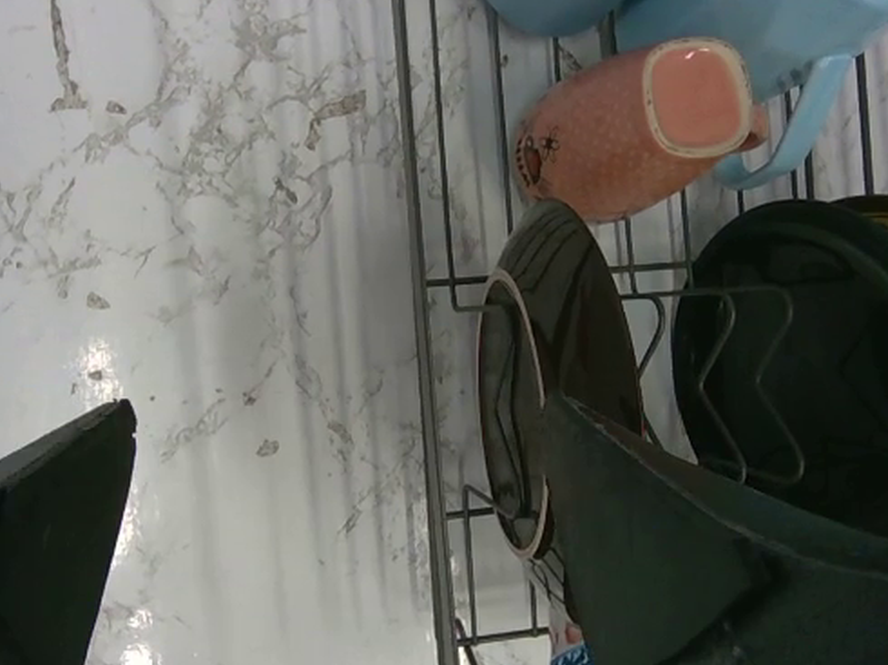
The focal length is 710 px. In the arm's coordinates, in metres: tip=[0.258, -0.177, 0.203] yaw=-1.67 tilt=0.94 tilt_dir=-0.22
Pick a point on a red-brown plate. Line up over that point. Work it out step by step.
Red-brown plate: pixel (551, 363)
Where the gripper would land: (276, 388)
Gap right in the image: about 0.079 m
Gap up in the image: about 0.011 m
Image right, in the arm's axes = (cos(yaw), sin(yaw)) = (cos(-1.67), sin(-1.67)) = (-0.099, -0.995)
Image up, in the arm's axes = (-sin(yaw), cos(yaw)) = (0.995, -0.099)
Move = gap right * image right + gap up * image up = 0.079 * (-0.099, -0.995) + 0.011 * (0.995, -0.099) = (0.003, -0.080) m
Target = tip + move = (0.258, -0.177) + (0.003, -0.080) = (0.261, -0.257) m
Distance to move = sqrt(0.003^2 + (-0.080)^2) = 0.080 m
Lined up to begin with (within 0.02 m)? 0.080 >= 0.02, so no
